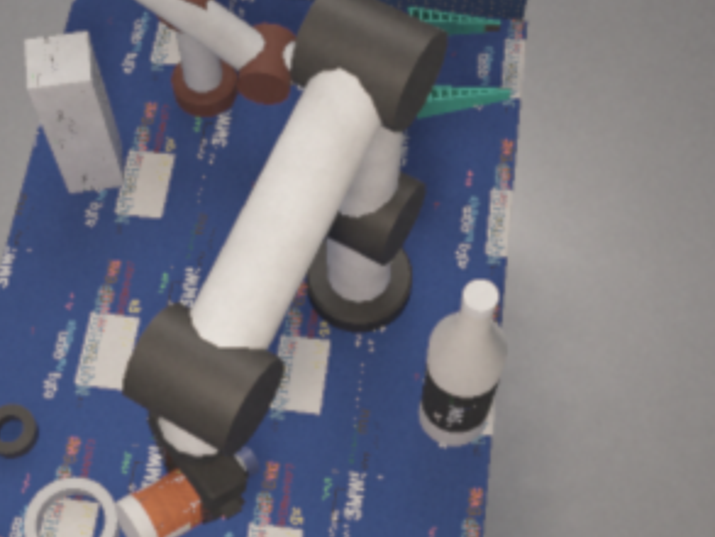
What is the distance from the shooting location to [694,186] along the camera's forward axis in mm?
2473

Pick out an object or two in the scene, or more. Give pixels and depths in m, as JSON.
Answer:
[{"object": "bottle", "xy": [464, 369], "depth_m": 1.150}, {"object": "box", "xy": [74, 111], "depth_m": 1.326}]

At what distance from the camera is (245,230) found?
0.991 metres

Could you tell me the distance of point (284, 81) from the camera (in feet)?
4.475

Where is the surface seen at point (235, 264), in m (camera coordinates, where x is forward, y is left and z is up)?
(0.982, 0.100, 0.003)

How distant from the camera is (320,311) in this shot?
1374 mm

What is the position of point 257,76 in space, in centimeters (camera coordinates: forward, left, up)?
(136.1, 11.3, 21.4)

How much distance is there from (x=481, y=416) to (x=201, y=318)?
1.320 ft

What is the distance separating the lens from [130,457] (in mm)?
1316

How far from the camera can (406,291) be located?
137.4cm

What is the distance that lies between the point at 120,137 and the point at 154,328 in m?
0.591

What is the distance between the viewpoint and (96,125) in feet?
4.450

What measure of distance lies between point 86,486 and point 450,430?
1.299 ft

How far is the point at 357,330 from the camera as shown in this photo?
54.23 inches
